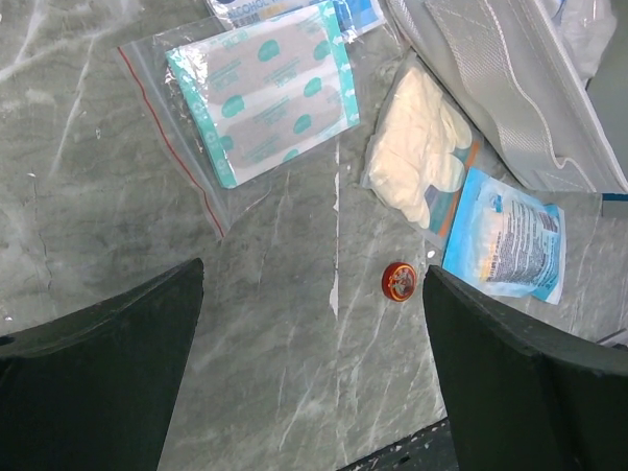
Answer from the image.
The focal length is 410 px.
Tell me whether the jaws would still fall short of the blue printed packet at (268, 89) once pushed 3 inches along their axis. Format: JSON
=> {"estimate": true}
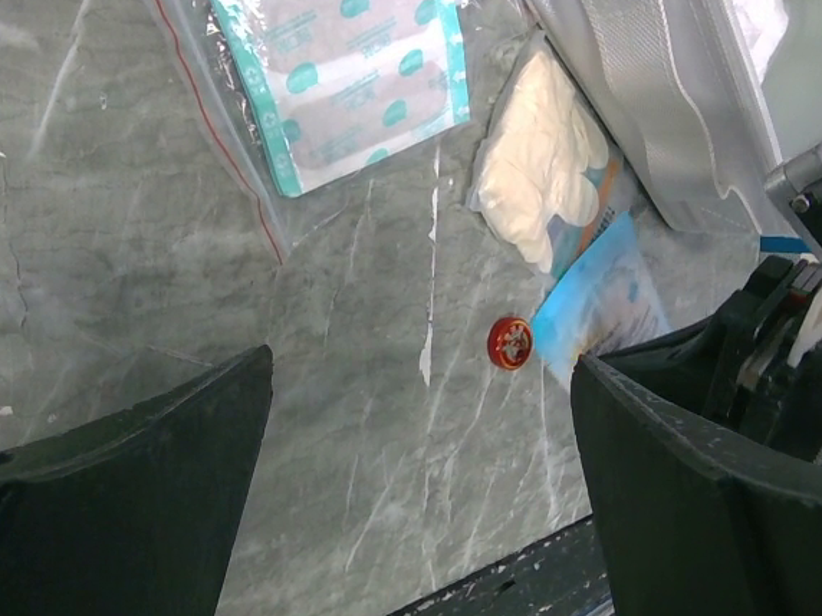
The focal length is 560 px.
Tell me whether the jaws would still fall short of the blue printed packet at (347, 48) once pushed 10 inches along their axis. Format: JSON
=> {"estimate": false}
